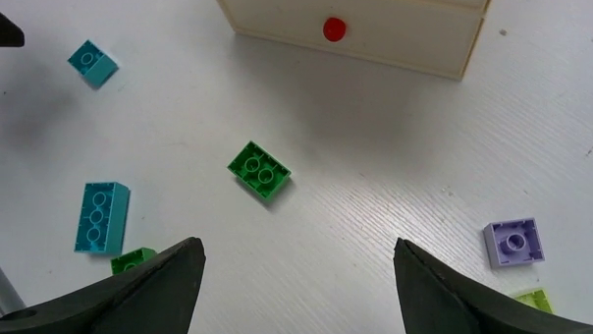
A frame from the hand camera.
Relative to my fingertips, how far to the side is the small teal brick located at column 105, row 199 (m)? 0.182 m to the left to line up with the small teal brick located at column 105, row 199.
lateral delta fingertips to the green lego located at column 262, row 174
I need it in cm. Looks like 3.8 cm to the left.
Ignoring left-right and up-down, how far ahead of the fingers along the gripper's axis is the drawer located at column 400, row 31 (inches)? 8.6 in from the fingertips.
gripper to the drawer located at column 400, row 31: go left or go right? Right, that's it.
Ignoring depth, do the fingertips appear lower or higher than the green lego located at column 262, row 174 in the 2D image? In the 2D image, the fingertips appear lower than the green lego located at column 262, row 174.
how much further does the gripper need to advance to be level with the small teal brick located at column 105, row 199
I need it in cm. I'd say 13.7 cm.
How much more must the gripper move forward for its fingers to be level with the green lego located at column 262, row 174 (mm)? The green lego located at column 262, row 174 is 144 mm ahead.
